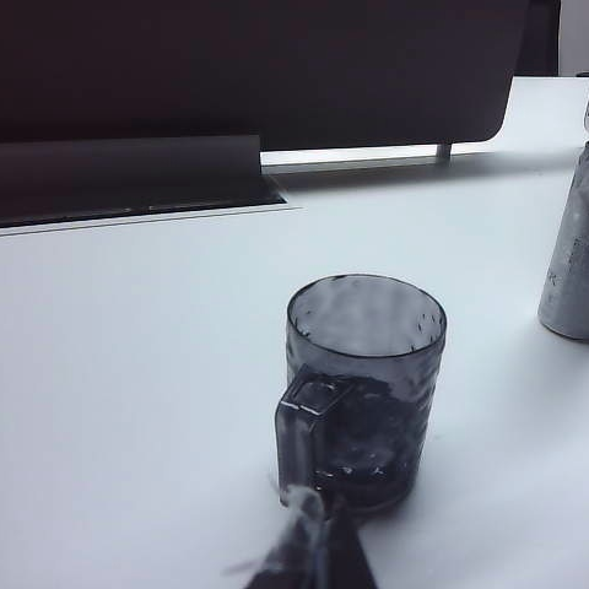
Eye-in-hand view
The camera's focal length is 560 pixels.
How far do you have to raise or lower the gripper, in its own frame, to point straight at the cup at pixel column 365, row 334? down 3.5 inches
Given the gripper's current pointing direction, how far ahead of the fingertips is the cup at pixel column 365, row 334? about 7.6 inches
